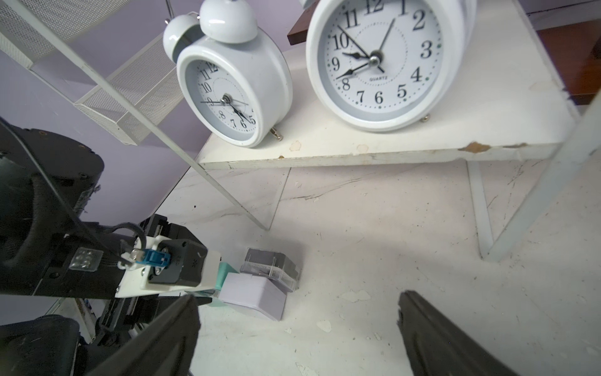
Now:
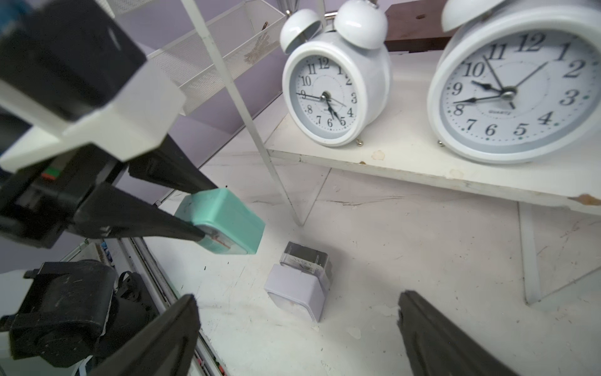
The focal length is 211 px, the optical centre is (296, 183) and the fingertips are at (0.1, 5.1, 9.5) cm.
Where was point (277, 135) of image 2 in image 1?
[209, 147]
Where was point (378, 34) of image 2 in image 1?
[244, 26]
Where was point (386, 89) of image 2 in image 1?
[282, 79]
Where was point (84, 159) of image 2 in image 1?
out of view
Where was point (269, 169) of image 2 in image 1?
[211, 182]
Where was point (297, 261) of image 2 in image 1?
[257, 267]
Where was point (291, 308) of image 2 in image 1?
[255, 314]
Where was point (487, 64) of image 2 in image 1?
[346, 33]
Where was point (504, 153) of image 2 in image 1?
[394, 117]
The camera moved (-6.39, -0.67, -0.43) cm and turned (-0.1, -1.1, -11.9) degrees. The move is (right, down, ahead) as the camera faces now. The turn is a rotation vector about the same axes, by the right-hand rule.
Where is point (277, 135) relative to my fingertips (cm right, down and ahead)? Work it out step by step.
Match in image 1: (209, 147)
Lens distortion: small
Corrected for the turn = (209, 147) rotated by (0.1, 1.1, 11.9) degrees = (223, 130)
Parallax in x = 223 − 277 = -54 px
Pixels from centre = 223 − 296 = -73 px
Depth = (focal length × move right − pixels from centre × move ahead) / parallax = (211 × (-6.39) − (-73) × (-0.43)) / (-54) = (-1348.29 − 31.39) / (-54) = -1379.68 / (-54) = 25.5 cm
Right of the camera ≈ -2.3 cm
Down from the camera ≈ -5.5 cm
From the fingertips = (right, down, depth) − fingertips = (-2.3, -5.5, 25.5) − (0.1, 5.1, 9.5) = (-2.4, -10.6, 16.0) cm
Is that point where the fingertips would close? no
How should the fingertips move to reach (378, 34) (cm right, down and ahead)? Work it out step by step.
Match in image 1: (244, 26)
Lens distortion: small
Corrected for the turn = (244, 26) rotated by (0.1, 1.1, 11.9) degrees = (282, 19)
Parallax in x = 282 − 378 = -96 px
Pixels from centre = 282 − 296 = -14 px
Depth = (focal length × move right − pixels from centre × move ahead) / parallax = (211 × (-6.39) − (-14) × (-0.43)) / (-96) = (-1348.29 − 6.02) / (-96) = -1354.31 / (-96) = 14.1 cm
Right of the camera ≈ 5.5 cm
Down from the camera ≈ -9.3 cm
From the fingertips = (right, down, depth) − fingertips = (5.5, -9.3, 14.1) − (0.1, 5.1, 9.5) = (5.4, -14.4, 4.6) cm
Is that point where the fingertips would close? no
